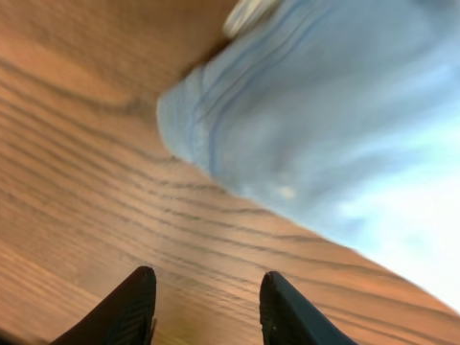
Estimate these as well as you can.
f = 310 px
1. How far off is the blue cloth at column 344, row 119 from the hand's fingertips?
79 mm
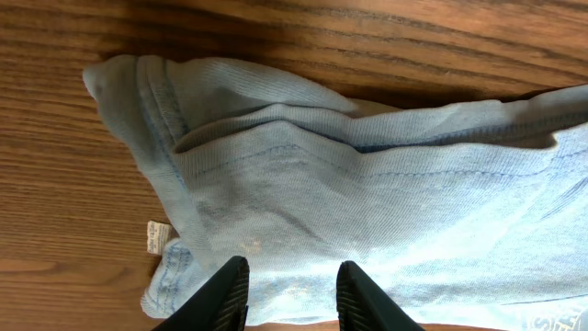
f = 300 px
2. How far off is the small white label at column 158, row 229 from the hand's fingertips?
91 mm
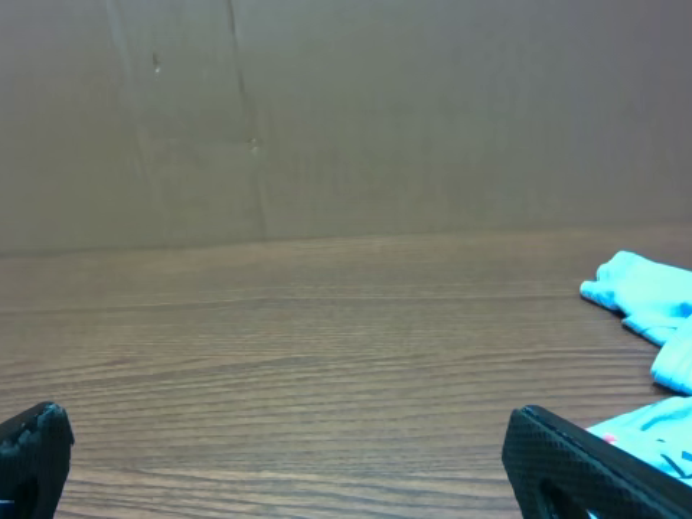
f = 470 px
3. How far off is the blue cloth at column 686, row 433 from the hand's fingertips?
323 mm
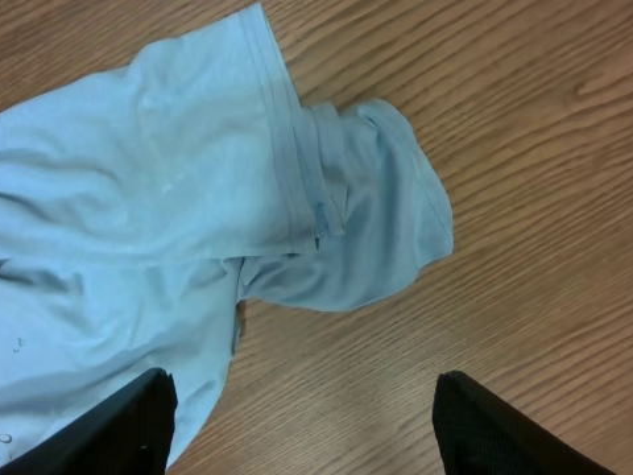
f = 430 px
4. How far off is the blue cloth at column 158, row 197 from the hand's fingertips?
230 mm
